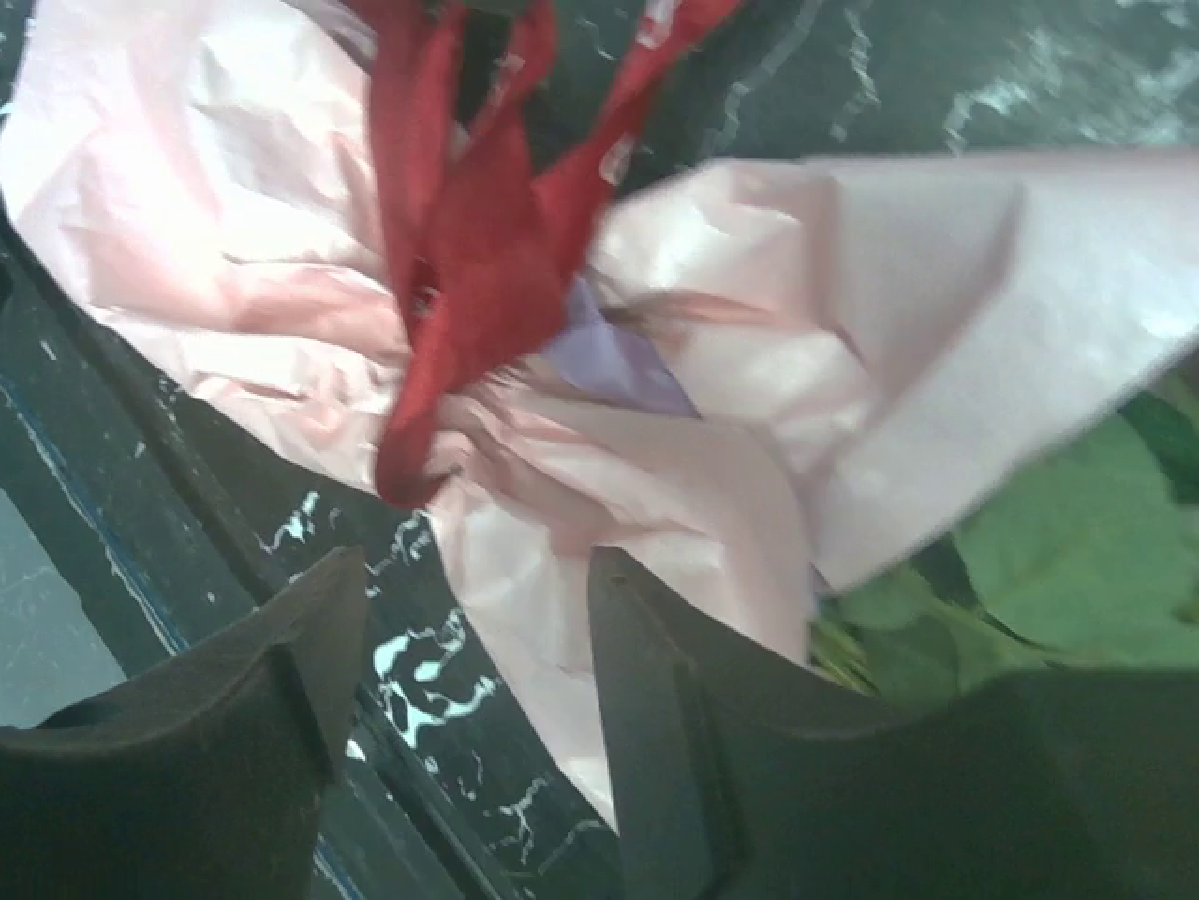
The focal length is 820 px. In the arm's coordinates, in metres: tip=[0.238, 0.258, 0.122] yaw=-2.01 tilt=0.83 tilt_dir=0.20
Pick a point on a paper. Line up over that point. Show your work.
Paper: at (911, 282)
Spot straight below the gripper: (568, 489)
Error right in the picture ≈ 0.068 m
Error up in the picture ≈ 0.048 m
Picture right, in the arm's axes = (cos(yaw), sin(yaw)) = (cos(-2.01), sin(-2.01)) = (-0.425, -0.905)
Picture up, in the arm's axes = (-sin(yaw), cos(yaw)) = (0.905, -0.425)
Move = error right · picture right + error up · picture up = 0.068 · (-0.425, -0.905) + 0.048 · (0.905, -0.425) = (0.015, -0.082) m
New position = tip + move = (0.238, 0.258) + (0.015, -0.082) = (0.253, 0.176) m
Distance to move = √(0.015² + (-0.082)²) = 0.083 m
Already lined up (within 0.02 m)? 0.083 ≥ 0.02, so no
